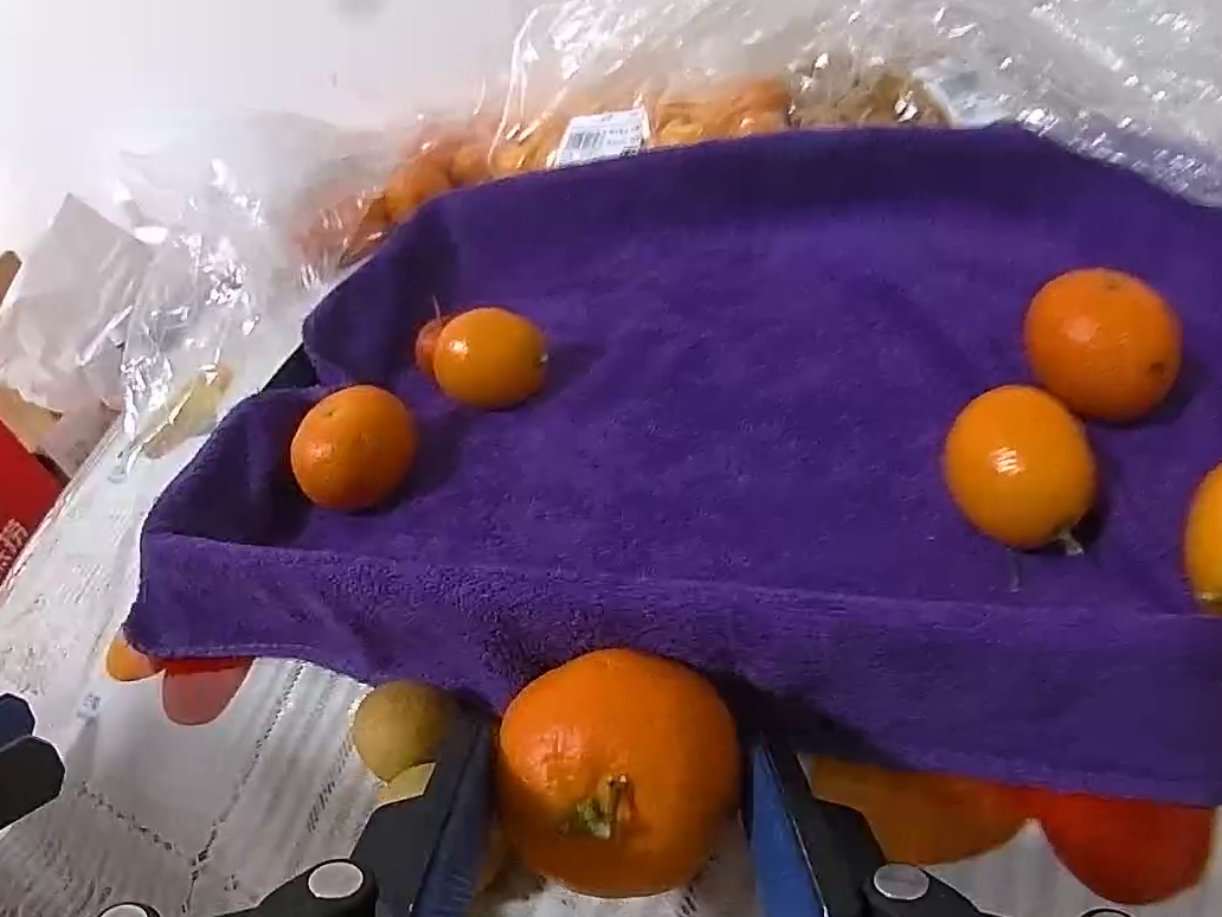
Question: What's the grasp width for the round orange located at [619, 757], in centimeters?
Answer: 3.8 cm

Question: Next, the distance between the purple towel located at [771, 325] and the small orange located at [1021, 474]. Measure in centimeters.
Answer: 10.8 cm

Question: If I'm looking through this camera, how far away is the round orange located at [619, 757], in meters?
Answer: 0.104 m

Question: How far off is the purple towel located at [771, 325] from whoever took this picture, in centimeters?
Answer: 21.3 cm

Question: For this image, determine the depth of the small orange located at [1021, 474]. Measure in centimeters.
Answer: 12.5 cm

